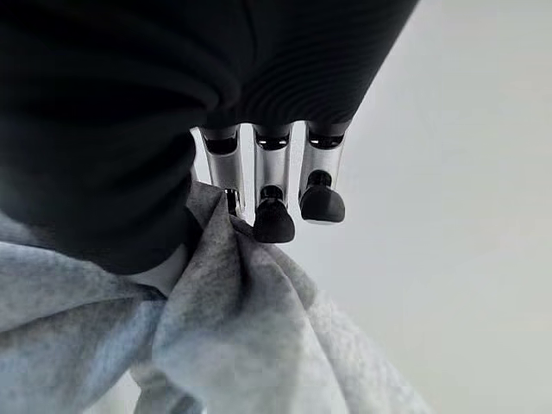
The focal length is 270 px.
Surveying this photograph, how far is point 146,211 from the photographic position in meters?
0.066

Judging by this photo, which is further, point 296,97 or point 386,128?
point 386,128

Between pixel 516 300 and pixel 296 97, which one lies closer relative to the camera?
pixel 296 97

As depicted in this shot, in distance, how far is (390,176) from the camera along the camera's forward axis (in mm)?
442

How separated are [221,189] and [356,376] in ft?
0.300

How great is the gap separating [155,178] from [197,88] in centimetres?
2.1

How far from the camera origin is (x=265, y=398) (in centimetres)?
8.2

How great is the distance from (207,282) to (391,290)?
418 millimetres

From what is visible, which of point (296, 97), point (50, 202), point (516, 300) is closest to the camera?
point (50, 202)

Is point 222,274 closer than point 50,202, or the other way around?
point 50,202

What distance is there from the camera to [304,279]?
0.105m

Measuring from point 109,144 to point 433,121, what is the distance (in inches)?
19.76

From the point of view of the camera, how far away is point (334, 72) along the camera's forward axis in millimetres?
66

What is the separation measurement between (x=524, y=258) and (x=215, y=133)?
51.8 cm

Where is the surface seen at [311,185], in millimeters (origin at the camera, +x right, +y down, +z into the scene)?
(24, -17, 133)

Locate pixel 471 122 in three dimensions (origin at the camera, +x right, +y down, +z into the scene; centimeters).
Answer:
(32.2, -15.2, 42.1)

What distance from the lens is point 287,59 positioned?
6.1 centimetres

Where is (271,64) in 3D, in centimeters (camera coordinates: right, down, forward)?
(0.2, -3.5, 6.2)

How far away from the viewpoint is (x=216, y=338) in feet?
0.297

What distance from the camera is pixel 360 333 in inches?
4.10

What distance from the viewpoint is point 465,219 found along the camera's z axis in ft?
1.390

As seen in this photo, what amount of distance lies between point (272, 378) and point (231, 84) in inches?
3.23

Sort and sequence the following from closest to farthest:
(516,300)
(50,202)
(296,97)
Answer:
(50,202), (296,97), (516,300)
